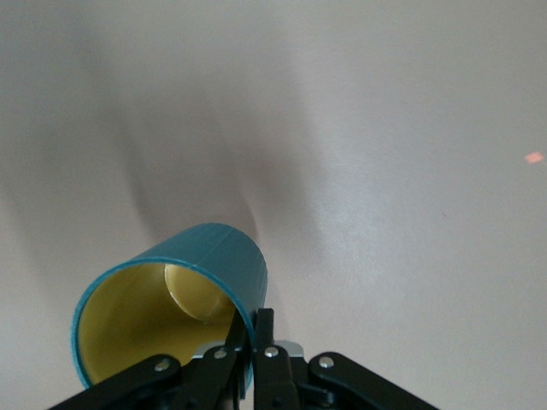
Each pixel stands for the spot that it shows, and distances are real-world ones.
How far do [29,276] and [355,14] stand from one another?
34.5cm

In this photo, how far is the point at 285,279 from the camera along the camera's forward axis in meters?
0.271

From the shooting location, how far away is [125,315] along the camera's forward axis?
0.172 m

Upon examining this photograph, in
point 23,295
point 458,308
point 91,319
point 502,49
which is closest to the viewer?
point 91,319

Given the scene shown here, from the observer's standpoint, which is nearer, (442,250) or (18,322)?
(442,250)

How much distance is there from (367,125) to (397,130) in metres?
0.024

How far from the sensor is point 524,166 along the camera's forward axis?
24.7 centimetres

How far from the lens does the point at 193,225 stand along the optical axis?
0.270 metres

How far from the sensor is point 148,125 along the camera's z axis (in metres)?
0.262

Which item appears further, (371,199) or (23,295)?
(23,295)

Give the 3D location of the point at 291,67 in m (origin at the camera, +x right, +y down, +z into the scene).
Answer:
(0.012, -0.105, 0.249)

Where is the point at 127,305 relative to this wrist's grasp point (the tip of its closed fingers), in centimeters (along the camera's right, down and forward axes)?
(-6.9, -0.7, 1.3)

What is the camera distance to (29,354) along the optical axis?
0.297 meters

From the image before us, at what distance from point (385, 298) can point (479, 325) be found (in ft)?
0.262

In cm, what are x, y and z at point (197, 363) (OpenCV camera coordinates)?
(-2.9, 5.8, 12.1)

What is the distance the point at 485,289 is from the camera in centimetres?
26.1

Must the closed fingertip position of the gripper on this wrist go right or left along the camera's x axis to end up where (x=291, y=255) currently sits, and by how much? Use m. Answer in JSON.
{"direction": "right", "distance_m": 0.023}

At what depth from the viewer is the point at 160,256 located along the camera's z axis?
133 millimetres

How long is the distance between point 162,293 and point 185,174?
0.324ft

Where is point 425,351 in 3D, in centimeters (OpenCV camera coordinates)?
(12.4, 12.0, 27.2)

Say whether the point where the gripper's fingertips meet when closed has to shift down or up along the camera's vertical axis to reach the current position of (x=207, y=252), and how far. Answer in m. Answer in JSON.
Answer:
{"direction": "up", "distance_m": 0.039}

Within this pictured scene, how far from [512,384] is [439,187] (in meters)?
0.176

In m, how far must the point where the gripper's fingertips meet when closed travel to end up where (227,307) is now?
0.058

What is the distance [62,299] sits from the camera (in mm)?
288

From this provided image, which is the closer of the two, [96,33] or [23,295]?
[96,33]

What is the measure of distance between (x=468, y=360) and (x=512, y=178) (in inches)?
5.98

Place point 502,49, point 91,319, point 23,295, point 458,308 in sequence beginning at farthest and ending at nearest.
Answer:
point 23,295 > point 458,308 > point 502,49 > point 91,319
